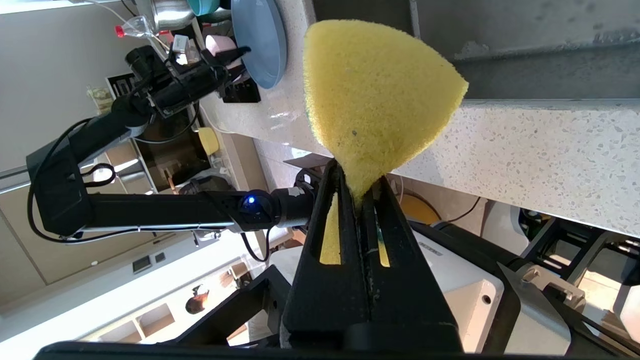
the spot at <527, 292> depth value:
1.3 ft.
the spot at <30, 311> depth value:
10.9 ft.
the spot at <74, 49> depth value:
4.9 ft.
